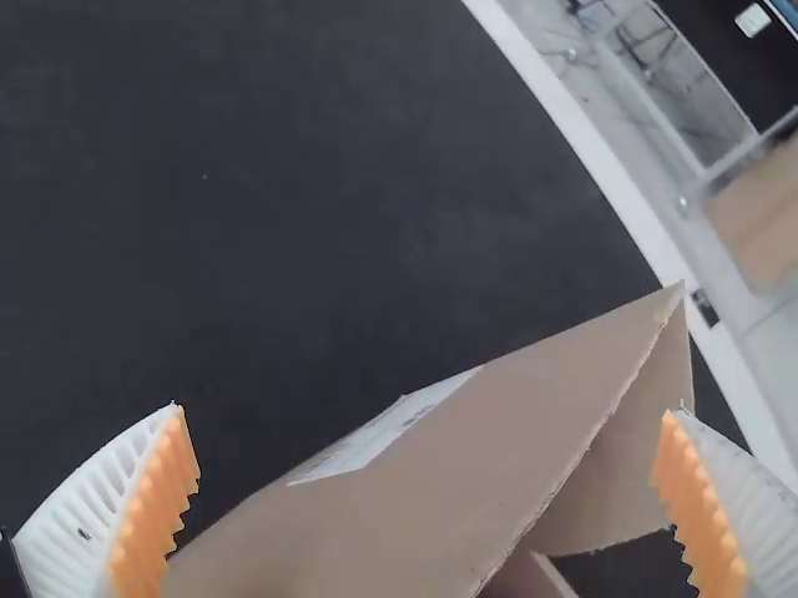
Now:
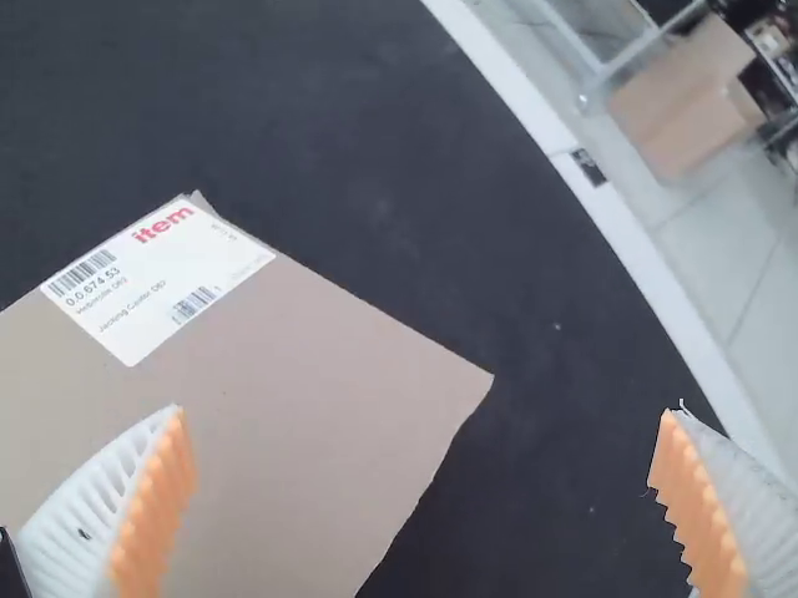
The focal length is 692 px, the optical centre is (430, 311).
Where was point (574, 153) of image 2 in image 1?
[693, 295]
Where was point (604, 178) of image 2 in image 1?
[717, 318]
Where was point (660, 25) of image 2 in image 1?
[760, 132]
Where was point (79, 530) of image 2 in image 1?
on the gripper
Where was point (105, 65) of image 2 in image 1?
[280, 197]
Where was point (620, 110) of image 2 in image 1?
[717, 215]
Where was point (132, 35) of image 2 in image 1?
[304, 164]
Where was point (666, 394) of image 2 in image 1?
hidden
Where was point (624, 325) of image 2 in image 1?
hidden
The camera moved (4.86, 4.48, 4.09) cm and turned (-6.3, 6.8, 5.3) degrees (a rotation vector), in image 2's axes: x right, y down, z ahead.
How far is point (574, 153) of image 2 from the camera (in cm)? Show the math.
In image 1: (693, 295)
Lens distortion: too large to triangulate
Depth by eye: about 69.7 cm
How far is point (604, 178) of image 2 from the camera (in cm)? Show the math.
In image 1: (717, 318)
Lens distortion: too large to triangulate
Depth by eye: about 71.8 cm
